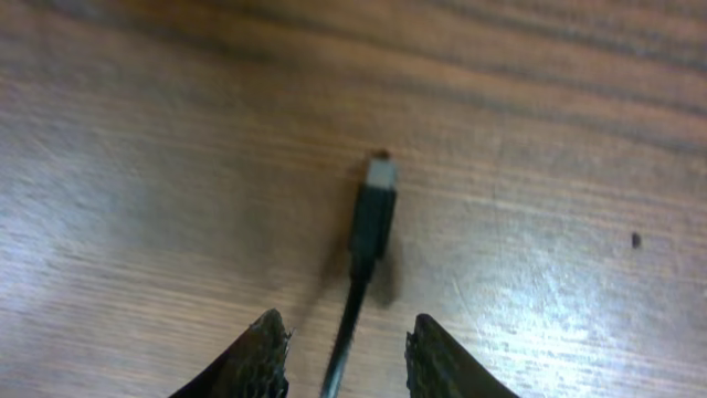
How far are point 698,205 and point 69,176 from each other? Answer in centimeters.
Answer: 17.7
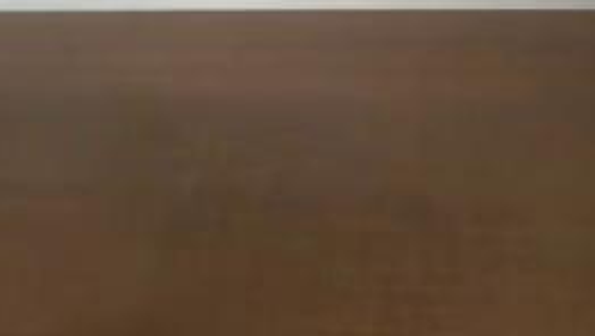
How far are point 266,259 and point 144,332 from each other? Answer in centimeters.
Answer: 6.9
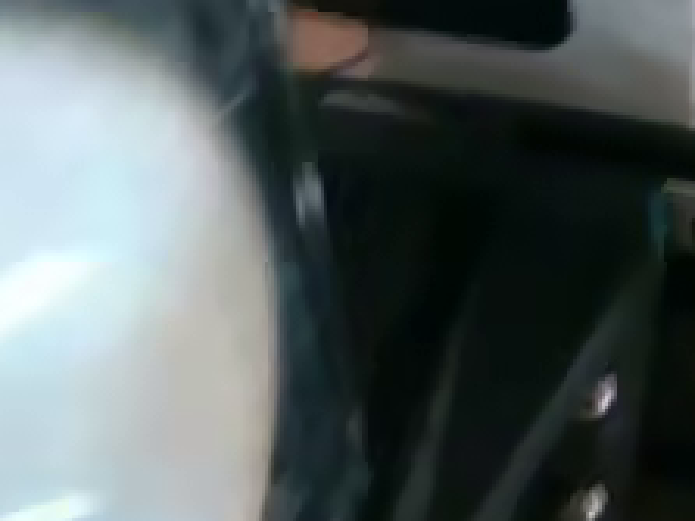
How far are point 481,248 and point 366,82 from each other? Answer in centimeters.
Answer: 3.7
